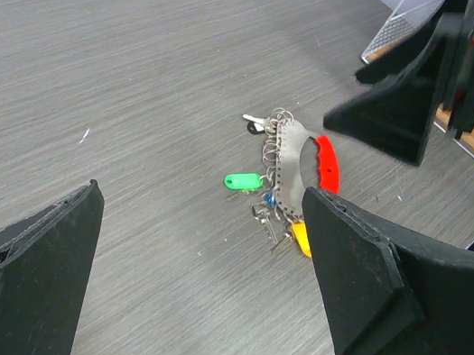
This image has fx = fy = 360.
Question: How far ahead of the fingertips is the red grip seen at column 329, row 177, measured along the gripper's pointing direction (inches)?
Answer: The red grip seen at column 329, row 177 is 7.5 in ahead.

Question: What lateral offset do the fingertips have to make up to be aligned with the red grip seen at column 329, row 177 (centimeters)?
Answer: About 15.8 cm right.

